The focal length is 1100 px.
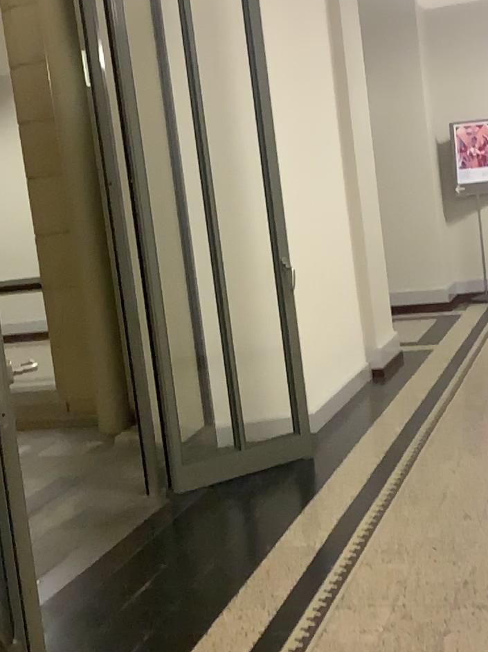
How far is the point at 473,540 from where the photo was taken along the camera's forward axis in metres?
4.29

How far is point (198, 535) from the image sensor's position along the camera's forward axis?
4715 millimetres

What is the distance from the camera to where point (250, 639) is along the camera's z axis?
367 centimetres

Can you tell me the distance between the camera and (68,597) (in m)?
3.99

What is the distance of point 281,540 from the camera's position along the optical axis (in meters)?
4.54
